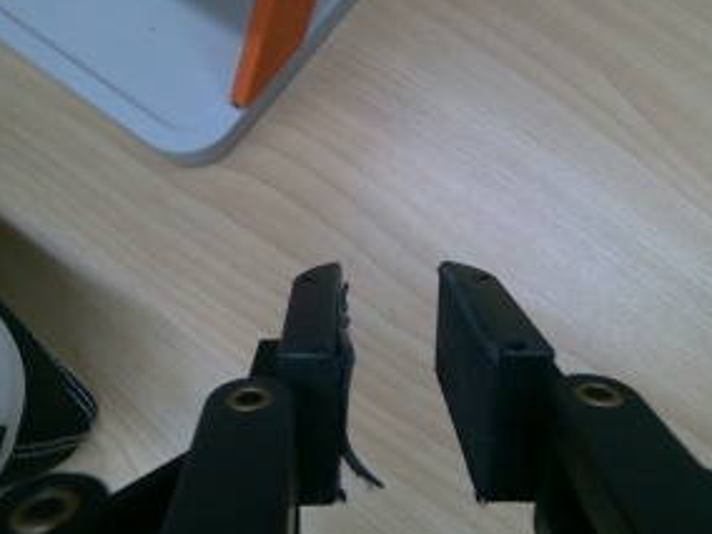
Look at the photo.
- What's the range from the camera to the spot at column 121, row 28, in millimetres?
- Approximately 215 mm.
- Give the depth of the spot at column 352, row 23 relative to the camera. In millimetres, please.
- Approximately 229 mm.
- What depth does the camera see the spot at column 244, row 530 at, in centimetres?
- Approximately 5.1 cm.
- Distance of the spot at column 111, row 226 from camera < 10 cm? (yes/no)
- No.
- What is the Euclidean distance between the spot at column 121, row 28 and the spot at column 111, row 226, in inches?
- Approximately 3.2 in.
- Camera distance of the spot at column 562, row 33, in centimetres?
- Approximately 23.1 cm.
